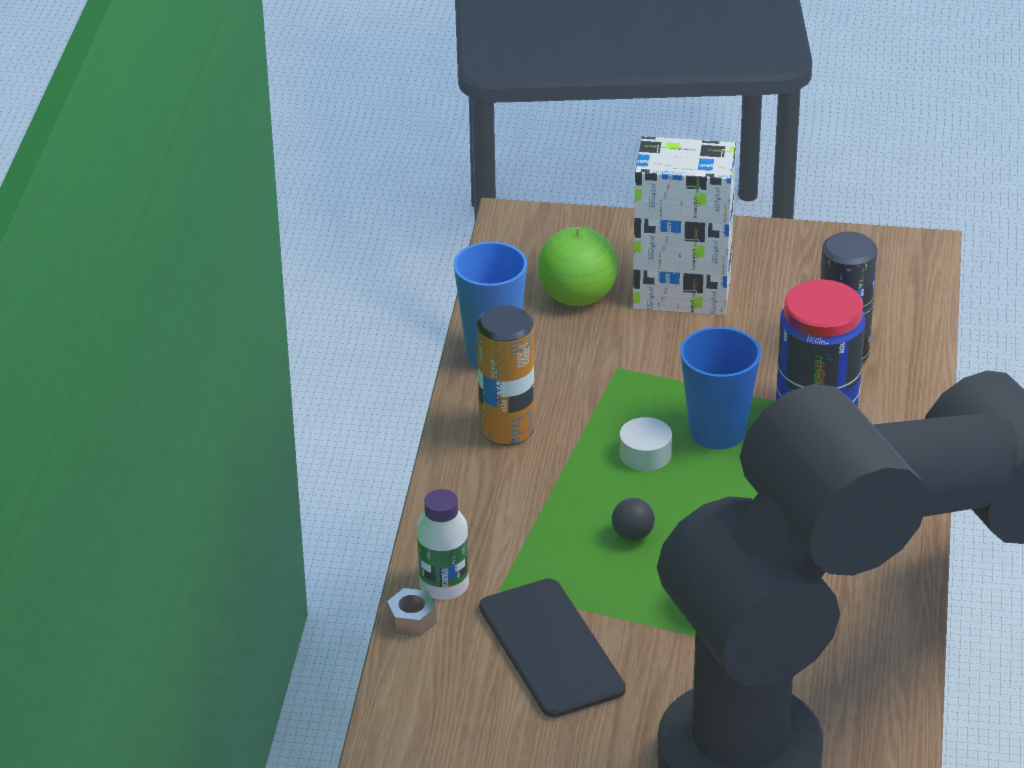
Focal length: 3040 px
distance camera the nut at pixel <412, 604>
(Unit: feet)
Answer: That's 8.9 feet.
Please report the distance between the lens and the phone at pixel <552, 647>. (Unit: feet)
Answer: Its depth is about 8.8 feet.
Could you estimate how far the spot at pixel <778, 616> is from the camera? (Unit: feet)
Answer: Roughly 7.9 feet from the viewpoint.
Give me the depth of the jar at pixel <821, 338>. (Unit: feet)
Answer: The jar at pixel <821, 338> sits about 9.3 feet away.
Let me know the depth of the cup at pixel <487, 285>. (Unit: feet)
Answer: The cup at pixel <487, 285> sits about 9.6 feet away.
